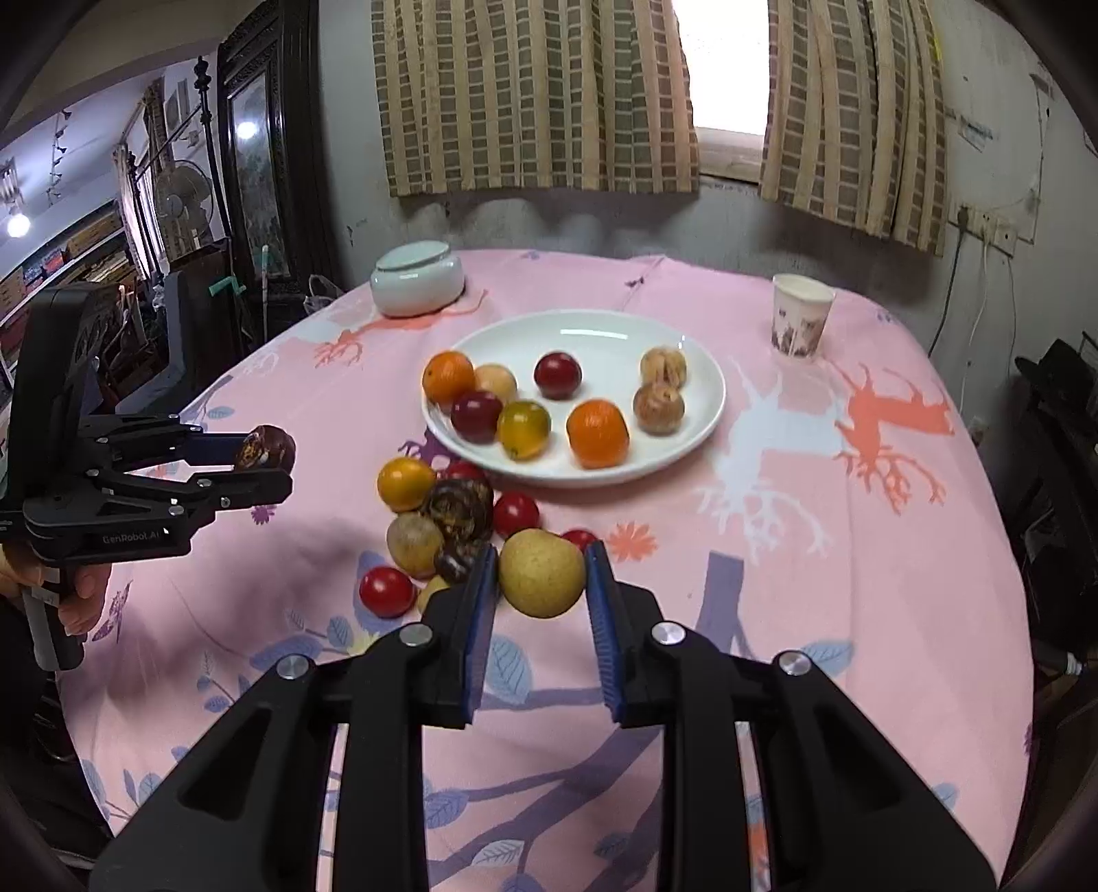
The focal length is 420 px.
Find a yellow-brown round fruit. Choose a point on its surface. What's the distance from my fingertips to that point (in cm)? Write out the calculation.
Where the fingertips would meet: at (546, 564), depth ≈ 12.9 cm
Yellow-brown round fruit: at (541, 573), depth ≈ 11.5 cm
Forward = object depth − fingertip depth = 11.5 − 12.9 = -1.4 cm
Right of the fingertips ≈ -0.2 cm
Down from the fingertips ≈ -0.1 cm
Straight-line distance = √(forward² + right² + down²) = √((-1.4)² + (-0.2)² + (-0.1)²) = 1.4 cm
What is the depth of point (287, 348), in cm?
50.7
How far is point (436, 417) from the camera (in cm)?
32.9
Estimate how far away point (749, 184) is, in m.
0.790
